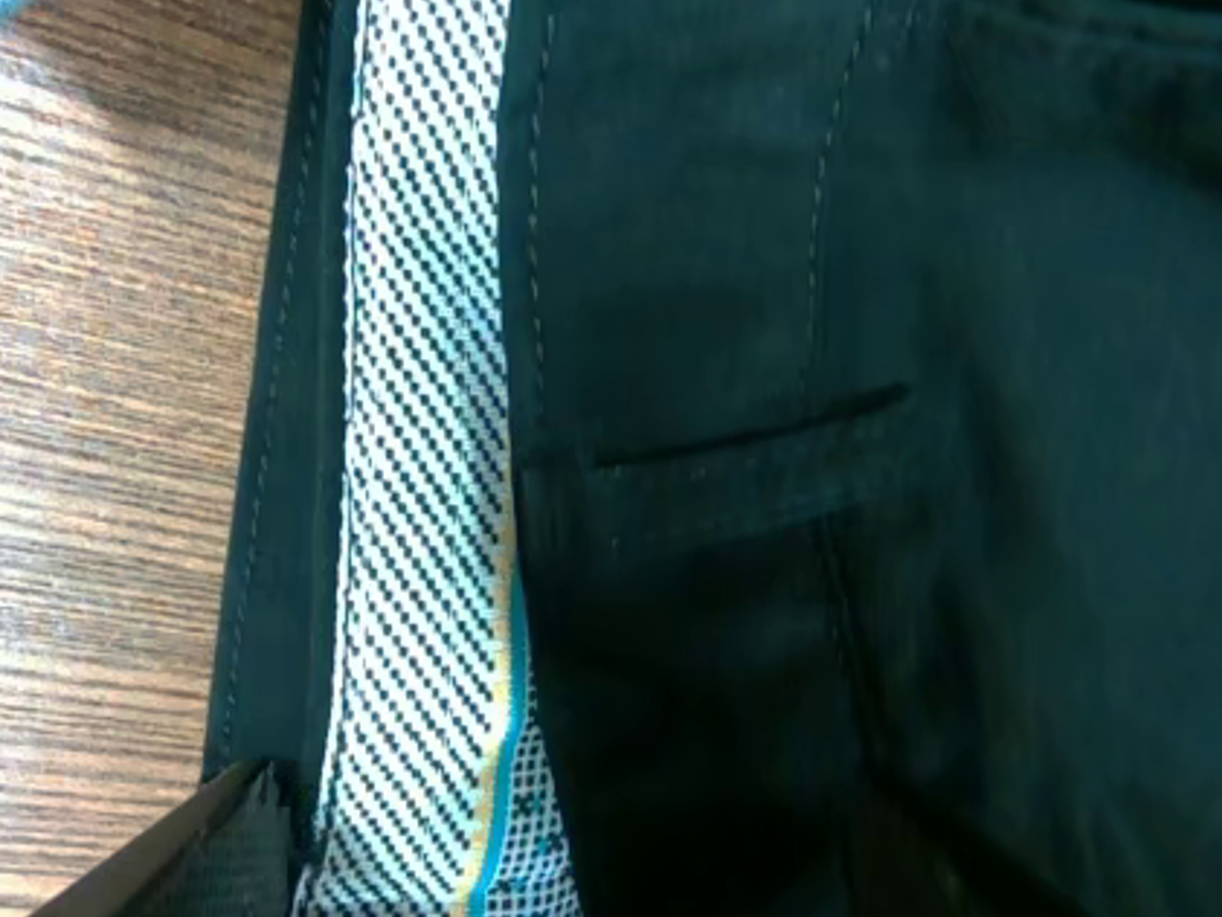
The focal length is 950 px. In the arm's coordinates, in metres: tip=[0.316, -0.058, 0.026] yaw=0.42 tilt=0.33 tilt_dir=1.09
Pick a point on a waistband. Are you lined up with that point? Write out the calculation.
Waistband: pixel (416, 526)
Spot straight below the gripper: (564, 797)
Gap right in the picture ~ -0.014 m
Gap up in the picture ~ 0.028 m
Picture right, in the arm's axes = (cos(yaw), sin(yaw)) = (cos(0.42), sin(0.42)) = (0.913, 0.408)
Picture up, in the arm's axes = (-sin(yaw), cos(yaw)) = (-0.408, 0.913)
Move = gap right * picture right + gap up * picture up = -0.014 * (0.913, 0.408) + 0.028 * (-0.408, 0.913) = (-0.024, 0.020) m
New position = tip + move = (0.316, -0.058) + (-0.024, 0.020) = (0.292, -0.038) m
Distance to move = sqrt((-0.024)**2 + 0.020**2) = 0.031 m
Lined up (within 0.02 m)? 0.031 >= 0.02, so no
